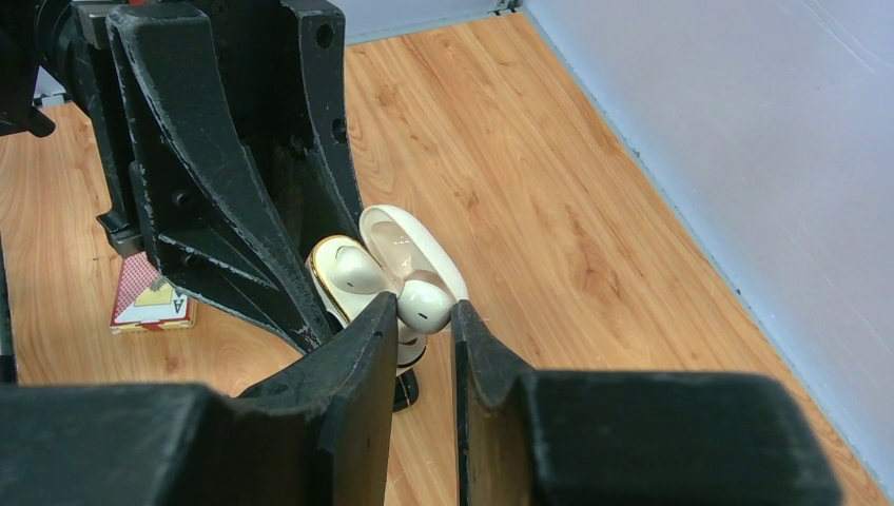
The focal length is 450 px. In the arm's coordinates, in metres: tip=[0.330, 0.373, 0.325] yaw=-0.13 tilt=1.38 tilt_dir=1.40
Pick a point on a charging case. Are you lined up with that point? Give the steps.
Charging case: pixel (405, 250)
Going straight down, the gripper lands at: (424, 305)
Gap right in the picture ~ -0.008 m
Gap up in the picture ~ 0.019 m
Picture right, in the arm's axes = (cos(yaw), sin(yaw)) = (cos(-0.13), sin(-0.13)) = (0.992, -0.130)
Picture up, in the arm's axes = (-sin(yaw), cos(yaw)) = (0.130, 0.992)
Move = gap right * picture right + gap up * picture up = -0.008 * (0.992, -0.130) + 0.019 * (0.130, 0.992) = (-0.005, 0.020) m
Target = tip + move = (0.330, 0.373) + (-0.005, 0.020) = (0.325, 0.393) m
Distance to move = sqrt((-0.005)**2 + 0.020**2) = 0.021 m
Lined up (within 0.02 m)? 0.021 >= 0.02, so no
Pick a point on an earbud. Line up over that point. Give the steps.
Earbud: pixel (358, 276)
Going straight down, the gripper lands at: (424, 305)
Gap right in the picture ~ -0.022 m
Gap up in the picture ~ 0.008 m
Picture right, in the arm's axes = (cos(yaw), sin(yaw)) = (cos(-0.13), sin(-0.13)) = (0.992, -0.130)
Picture up, in the arm's axes = (-sin(yaw), cos(yaw)) = (0.130, 0.992)
Move = gap right * picture right + gap up * picture up = -0.022 * (0.992, -0.130) + 0.008 * (0.130, 0.992) = (-0.021, 0.011) m
Target = tip + move = (0.330, 0.373) + (-0.021, 0.011) = (0.309, 0.384) m
Distance to move = sqrt((-0.021)**2 + 0.011**2) = 0.024 m
Lined up already (within 0.02 m)? 0.024 >= 0.02, so no
